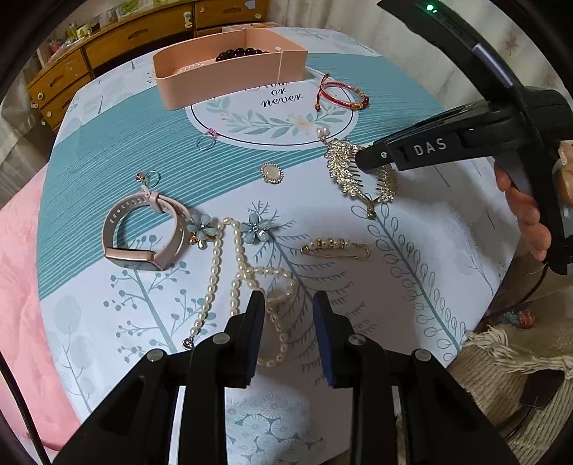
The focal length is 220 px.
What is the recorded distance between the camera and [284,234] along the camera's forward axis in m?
0.16

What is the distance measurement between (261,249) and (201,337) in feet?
0.24

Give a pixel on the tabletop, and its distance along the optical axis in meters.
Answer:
(448, 229), 0.183 meters

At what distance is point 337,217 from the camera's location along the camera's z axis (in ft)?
0.55

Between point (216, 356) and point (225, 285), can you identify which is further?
point (225, 285)

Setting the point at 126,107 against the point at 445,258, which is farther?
the point at 126,107

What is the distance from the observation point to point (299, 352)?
0.433 ft

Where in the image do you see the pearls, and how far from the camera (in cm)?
(240, 251), 15.0 cm

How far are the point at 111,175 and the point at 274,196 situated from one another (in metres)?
0.16

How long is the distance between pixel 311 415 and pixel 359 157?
8.23 inches

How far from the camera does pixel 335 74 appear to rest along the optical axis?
0.839 feet

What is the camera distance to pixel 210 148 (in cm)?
17.7

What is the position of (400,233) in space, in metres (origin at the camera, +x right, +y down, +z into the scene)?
(0.099, -0.009, 0.172)

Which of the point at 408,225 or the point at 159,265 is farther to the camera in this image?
the point at 408,225

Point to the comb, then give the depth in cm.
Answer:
[346, 172], 18.2 cm

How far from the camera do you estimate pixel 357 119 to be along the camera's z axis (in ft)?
0.71

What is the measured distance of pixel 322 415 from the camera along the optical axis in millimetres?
117

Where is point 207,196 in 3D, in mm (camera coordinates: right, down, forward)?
(-61, -36, 161)

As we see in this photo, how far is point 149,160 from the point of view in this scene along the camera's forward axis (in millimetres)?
167

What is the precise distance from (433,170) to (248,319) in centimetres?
25.8
